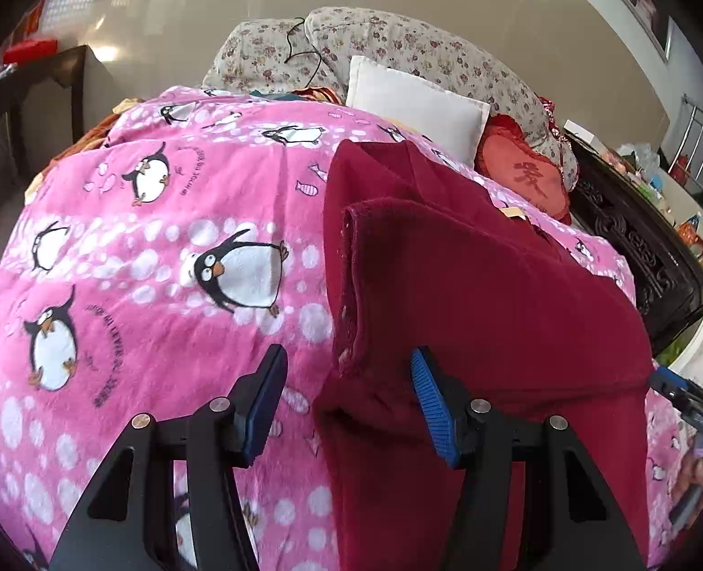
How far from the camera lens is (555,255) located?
231 millimetres

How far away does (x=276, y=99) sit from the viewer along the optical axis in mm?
454

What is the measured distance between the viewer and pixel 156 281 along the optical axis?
12.4 centimetres

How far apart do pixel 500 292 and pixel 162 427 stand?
16.6cm

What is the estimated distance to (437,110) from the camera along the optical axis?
1.899 ft

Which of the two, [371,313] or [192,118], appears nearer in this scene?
[371,313]

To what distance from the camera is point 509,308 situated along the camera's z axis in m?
0.142

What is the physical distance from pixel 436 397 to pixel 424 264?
0.195ft

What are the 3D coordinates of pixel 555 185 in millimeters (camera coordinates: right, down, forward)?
(647, -318, 674)

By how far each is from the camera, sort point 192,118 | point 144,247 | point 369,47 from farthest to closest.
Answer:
point 369,47 → point 192,118 → point 144,247

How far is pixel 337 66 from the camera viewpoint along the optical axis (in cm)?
58.6

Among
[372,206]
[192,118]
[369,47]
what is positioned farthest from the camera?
[369,47]

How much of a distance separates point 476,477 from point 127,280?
0.566ft

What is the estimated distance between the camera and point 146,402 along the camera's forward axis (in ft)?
0.288

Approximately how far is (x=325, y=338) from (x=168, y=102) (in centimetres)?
38.9

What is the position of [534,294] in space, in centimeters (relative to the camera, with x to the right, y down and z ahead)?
(12.0, 0.6, 15.5)

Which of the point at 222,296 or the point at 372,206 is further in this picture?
the point at 222,296

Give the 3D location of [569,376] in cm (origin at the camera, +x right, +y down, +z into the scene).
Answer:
(15.8, 6.5, 14.9)

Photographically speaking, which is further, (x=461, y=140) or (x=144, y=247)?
(x=461, y=140)

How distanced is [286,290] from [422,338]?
0.244 feet

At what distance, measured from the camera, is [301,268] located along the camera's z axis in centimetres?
15.1

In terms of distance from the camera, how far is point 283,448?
10.7 centimetres
